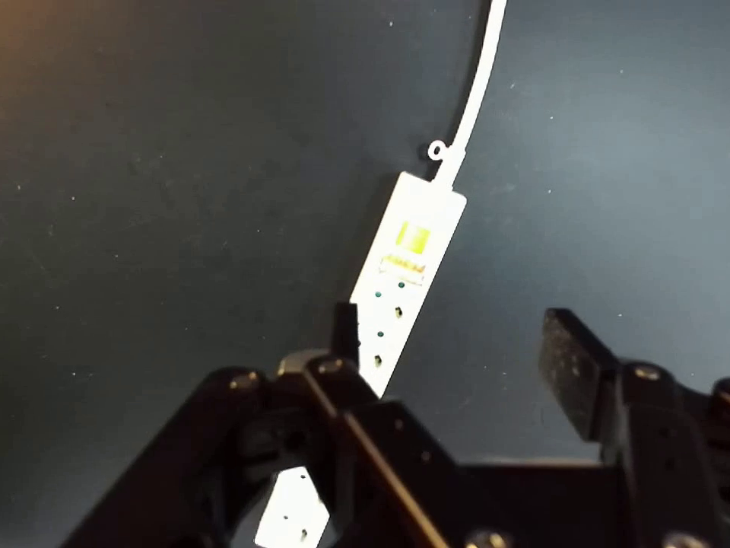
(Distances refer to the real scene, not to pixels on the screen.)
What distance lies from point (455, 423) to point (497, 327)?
9.0cm

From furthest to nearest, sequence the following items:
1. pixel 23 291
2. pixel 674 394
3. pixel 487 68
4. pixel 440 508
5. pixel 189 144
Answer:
pixel 23 291 > pixel 189 144 > pixel 487 68 > pixel 674 394 > pixel 440 508

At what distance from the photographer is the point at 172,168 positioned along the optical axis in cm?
43.7

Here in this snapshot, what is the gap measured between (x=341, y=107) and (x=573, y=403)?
323 mm

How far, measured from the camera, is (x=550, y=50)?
15.85 inches

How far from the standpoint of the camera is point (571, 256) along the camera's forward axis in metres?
0.433

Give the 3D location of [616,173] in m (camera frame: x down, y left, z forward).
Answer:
(-0.074, -0.185, 0.418)

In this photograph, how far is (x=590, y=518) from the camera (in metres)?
0.085

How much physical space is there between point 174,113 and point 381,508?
15.97 inches

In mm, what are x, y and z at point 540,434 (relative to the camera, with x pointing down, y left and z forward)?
(133, -145, 466)

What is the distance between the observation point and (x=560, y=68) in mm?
405

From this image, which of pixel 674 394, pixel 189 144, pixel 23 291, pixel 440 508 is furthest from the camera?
pixel 23 291

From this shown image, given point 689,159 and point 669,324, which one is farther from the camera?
point 669,324

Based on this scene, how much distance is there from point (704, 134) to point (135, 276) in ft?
1.472

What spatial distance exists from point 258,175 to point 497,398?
26.4 cm

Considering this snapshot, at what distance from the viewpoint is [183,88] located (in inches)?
16.67

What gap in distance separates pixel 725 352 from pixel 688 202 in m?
0.123

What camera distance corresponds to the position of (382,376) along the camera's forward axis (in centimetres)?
45.5

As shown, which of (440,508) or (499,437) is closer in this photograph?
(440,508)

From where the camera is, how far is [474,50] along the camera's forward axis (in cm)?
40.4

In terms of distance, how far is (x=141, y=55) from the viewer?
0.420 m

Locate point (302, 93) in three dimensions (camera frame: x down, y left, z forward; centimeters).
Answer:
(-13.6, 4.7, 41.9)

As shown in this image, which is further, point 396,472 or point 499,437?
point 499,437
